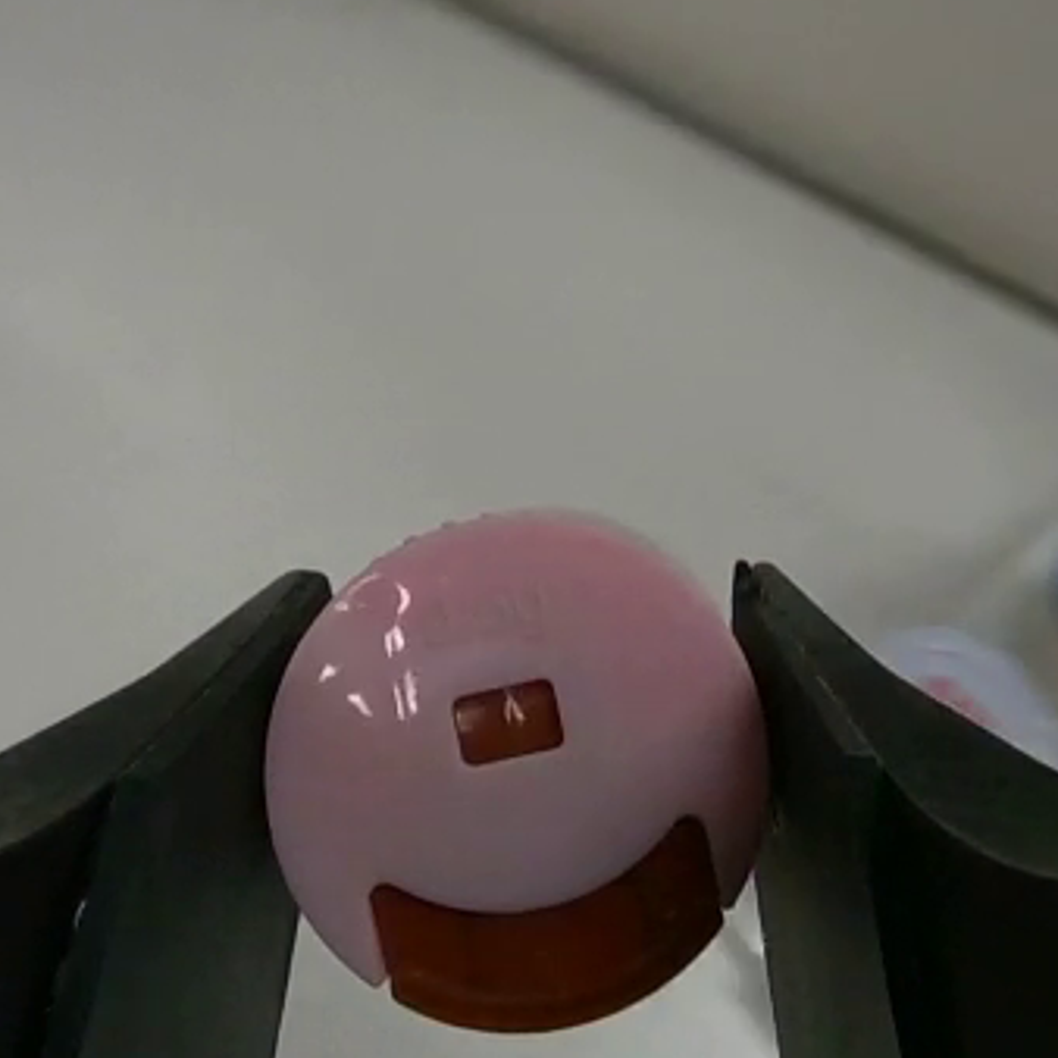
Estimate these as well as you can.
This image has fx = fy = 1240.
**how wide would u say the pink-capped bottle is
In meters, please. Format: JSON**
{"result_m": 0.045}

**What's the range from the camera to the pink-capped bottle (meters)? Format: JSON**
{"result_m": 0.108}

